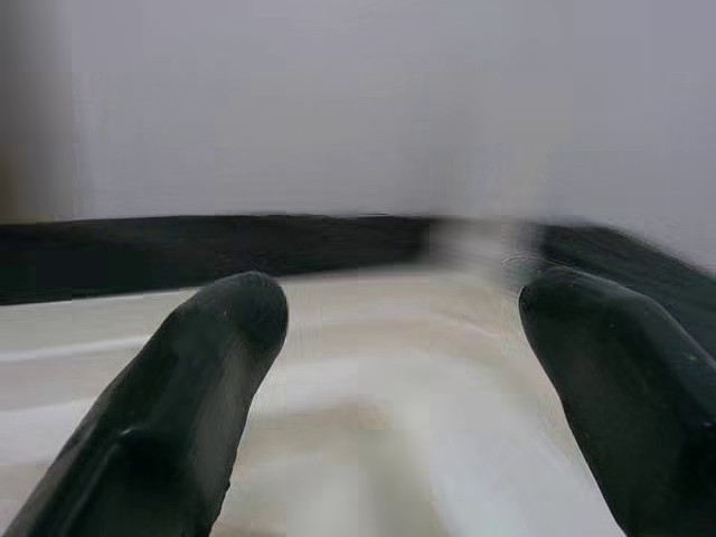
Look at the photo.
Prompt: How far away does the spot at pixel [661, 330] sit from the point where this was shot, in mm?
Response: About 66 millimetres.

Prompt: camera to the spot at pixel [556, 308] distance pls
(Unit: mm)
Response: Estimated at 88 millimetres.

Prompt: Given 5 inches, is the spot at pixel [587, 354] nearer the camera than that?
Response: Yes.

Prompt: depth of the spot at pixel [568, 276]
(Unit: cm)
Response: Roughly 9.1 centimetres from the viewpoint.

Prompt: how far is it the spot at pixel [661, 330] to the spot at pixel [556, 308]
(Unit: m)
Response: I get 0.023 metres.

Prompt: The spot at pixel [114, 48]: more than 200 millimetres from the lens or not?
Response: Yes.

